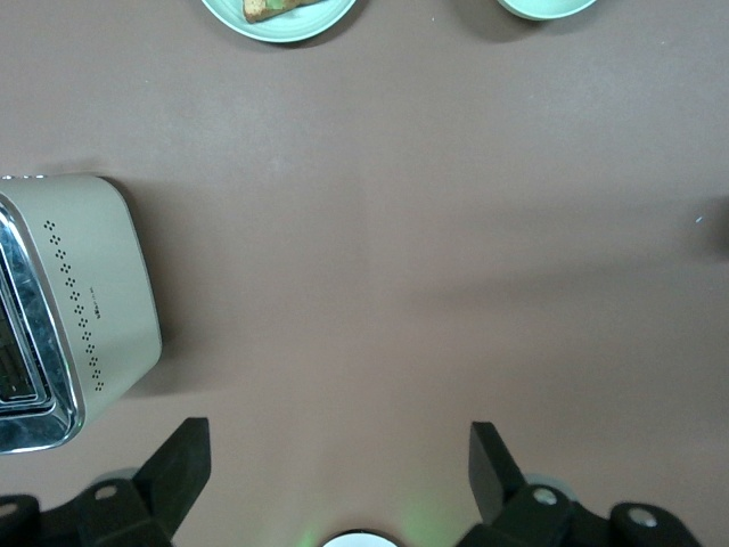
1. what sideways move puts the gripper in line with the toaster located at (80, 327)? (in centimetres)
25.7 centimetres left
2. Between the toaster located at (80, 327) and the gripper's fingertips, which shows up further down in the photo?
the gripper's fingertips
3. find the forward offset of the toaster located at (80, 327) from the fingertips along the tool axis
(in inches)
9.5 inches
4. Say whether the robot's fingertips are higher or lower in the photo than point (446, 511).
higher
